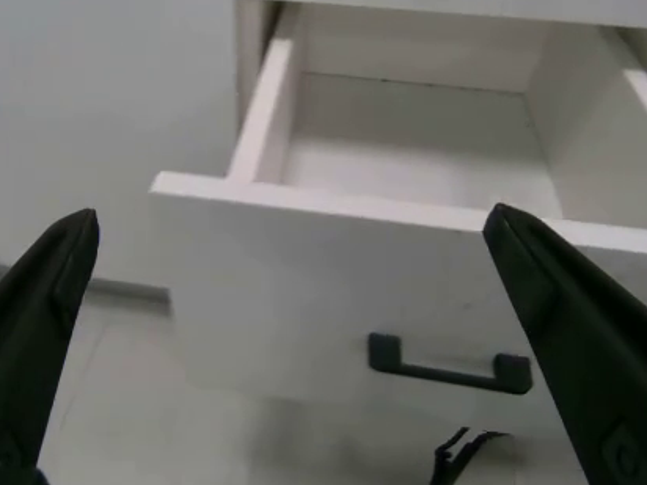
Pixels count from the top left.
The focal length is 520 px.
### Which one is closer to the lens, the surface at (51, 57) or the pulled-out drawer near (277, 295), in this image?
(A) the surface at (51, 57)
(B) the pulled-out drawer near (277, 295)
B

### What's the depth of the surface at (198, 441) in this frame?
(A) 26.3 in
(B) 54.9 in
A

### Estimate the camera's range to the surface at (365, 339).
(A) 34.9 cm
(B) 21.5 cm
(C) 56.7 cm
A

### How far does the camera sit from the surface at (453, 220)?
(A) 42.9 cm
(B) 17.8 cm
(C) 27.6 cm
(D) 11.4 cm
C

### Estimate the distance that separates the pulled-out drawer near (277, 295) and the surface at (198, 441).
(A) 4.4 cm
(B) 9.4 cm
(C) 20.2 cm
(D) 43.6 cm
D

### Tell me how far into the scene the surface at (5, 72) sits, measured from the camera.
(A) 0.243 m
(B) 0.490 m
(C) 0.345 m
B

